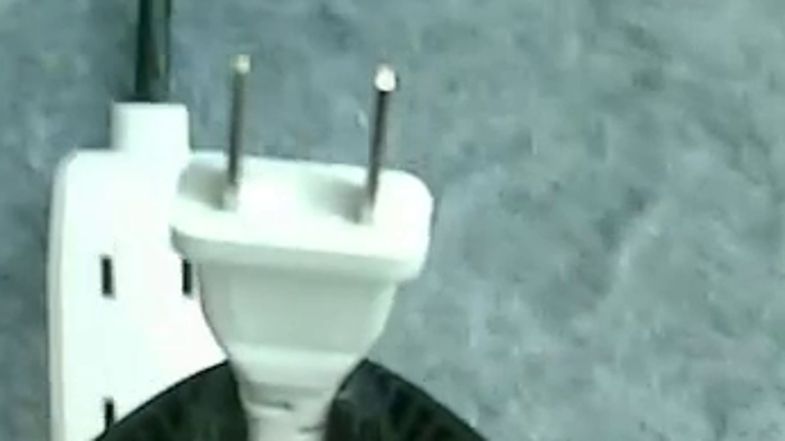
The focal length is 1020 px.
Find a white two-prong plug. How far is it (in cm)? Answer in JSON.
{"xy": [299, 246], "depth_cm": 10.1}
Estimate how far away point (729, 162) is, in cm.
17.9
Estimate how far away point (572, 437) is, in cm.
18.1
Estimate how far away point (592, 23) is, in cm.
17.6
